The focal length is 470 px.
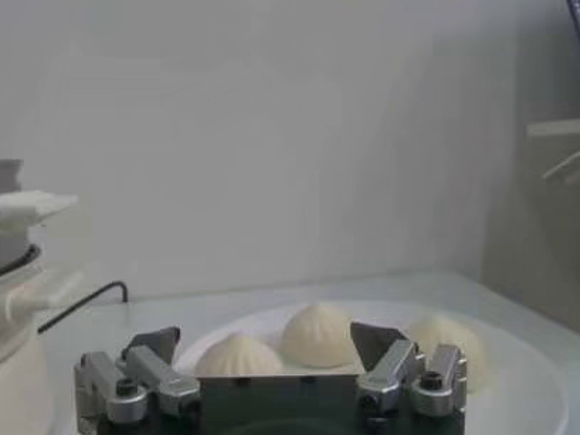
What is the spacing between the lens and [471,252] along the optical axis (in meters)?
0.763

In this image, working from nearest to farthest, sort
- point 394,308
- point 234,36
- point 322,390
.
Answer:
point 322,390 → point 394,308 → point 234,36

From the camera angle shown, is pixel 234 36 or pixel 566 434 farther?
pixel 234 36

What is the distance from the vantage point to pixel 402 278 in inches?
28.72

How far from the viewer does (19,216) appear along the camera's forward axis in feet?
0.888

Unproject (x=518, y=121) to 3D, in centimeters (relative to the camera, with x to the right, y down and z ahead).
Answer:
(34.7, -14.6, 74.5)

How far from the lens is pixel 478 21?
0.716 metres

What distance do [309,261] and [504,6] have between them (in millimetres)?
472

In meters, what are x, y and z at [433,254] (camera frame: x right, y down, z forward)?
(0.225, 0.059, 0.755)

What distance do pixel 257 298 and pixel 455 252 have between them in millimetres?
327

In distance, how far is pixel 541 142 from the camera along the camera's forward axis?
0.755m

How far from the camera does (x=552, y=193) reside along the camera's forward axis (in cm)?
76.9

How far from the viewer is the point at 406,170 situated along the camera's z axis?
2.398 feet

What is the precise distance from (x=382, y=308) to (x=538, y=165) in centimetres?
39.3

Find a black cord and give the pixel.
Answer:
(82, 301)

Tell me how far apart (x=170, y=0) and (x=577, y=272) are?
2.499 feet

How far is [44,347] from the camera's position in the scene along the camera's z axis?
0.532m

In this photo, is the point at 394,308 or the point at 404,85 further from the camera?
the point at 404,85
